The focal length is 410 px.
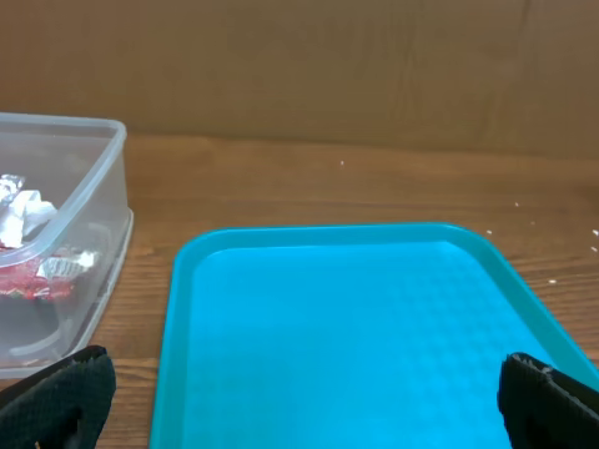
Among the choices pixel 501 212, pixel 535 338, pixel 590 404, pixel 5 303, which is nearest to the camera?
pixel 590 404

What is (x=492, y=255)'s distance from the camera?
0.384 m

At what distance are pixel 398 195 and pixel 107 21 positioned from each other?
0.410 metres

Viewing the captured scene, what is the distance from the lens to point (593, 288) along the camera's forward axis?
0.379m

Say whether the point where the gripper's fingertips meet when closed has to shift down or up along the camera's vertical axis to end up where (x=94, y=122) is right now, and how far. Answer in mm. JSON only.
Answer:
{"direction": "up", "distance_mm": 119}

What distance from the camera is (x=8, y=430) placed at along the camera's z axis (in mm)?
64

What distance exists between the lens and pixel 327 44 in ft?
1.707

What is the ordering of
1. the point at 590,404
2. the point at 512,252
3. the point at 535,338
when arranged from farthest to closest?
1. the point at 512,252
2. the point at 535,338
3. the point at 590,404

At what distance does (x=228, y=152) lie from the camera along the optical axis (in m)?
0.552

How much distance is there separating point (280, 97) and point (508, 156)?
0.361 meters

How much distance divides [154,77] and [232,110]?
4.27 inches

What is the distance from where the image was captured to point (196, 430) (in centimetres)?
24.2

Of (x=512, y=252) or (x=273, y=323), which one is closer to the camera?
(x=273, y=323)

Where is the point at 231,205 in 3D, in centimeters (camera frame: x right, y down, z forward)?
(-7.5, -2.1, 44.9)

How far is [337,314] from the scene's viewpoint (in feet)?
1.069

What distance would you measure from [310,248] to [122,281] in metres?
0.167

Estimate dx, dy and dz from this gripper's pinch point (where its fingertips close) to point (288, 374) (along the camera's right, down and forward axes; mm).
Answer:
(-8, 69, 183)

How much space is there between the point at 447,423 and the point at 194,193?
336 millimetres

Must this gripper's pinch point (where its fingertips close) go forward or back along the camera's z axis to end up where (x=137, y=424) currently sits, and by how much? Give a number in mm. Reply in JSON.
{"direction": "forward", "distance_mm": 151}

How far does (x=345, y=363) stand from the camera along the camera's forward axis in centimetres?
28.9

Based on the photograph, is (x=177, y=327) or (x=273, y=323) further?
(x=273, y=323)

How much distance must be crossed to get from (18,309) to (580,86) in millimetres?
720

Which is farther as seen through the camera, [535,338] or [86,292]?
[535,338]

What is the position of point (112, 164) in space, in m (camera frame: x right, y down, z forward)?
(-0.138, -0.045, 0.303)

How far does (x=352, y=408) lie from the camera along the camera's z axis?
26.2cm

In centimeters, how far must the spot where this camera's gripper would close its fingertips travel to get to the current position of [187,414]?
18.9

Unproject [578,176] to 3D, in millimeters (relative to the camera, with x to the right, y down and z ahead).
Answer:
(410, -71, 582)
